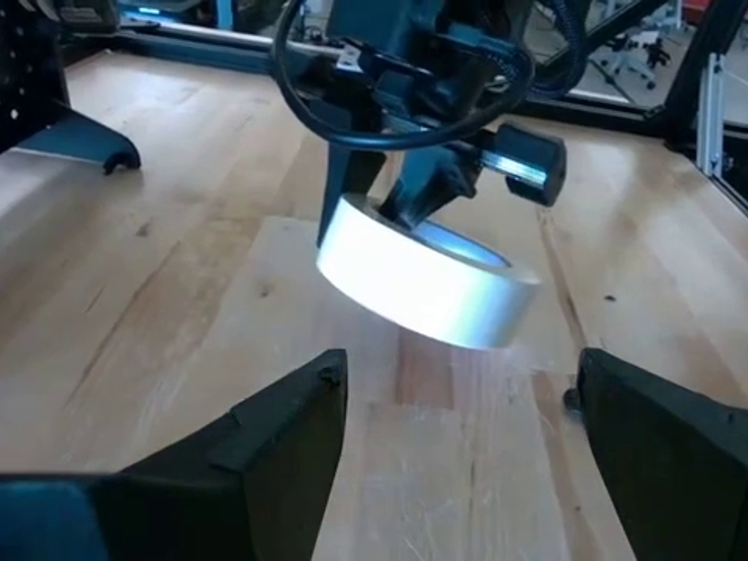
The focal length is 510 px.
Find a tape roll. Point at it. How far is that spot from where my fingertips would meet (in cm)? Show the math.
Where the fingertips would meet: pixel (470, 372), depth ≈ 11.0 cm
Tape roll: pixel (423, 275), depth ≈ 21.5 cm
Forward = object depth - fingertip depth = 21.5 - 11.0 = 10.5 cm
Right of the fingertips ≈ -1.0 cm
Down from the fingertips ≈ -2.3 cm
Straight-line distance = sqrt(forward^2 + right^2 + down^2) = sqrt(10.5^2 + (-1.0)^2 + (-2.3)^2) = 10.8 cm
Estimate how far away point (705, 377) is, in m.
0.303
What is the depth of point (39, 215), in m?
0.326
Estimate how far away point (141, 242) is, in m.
0.320
